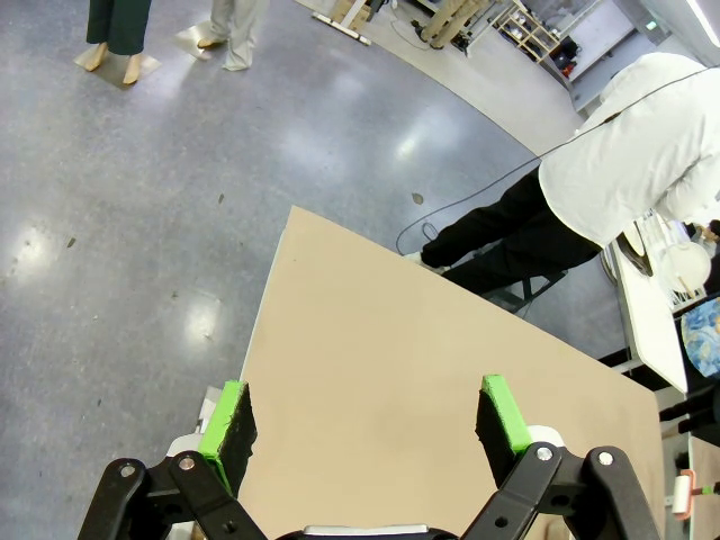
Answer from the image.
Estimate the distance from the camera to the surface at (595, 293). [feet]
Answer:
Somewhere near 9.8 feet.
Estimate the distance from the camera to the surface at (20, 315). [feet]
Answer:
Somewhere near 3.0 feet.
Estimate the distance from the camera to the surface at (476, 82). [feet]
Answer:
Somewhere near 11.6 feet.
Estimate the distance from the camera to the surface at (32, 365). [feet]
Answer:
Somewhere near 2.9 feet.
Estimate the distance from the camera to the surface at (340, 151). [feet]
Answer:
Somewhere near 6.4 feet.
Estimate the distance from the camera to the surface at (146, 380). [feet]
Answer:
Somewhere near 3.5 feet.
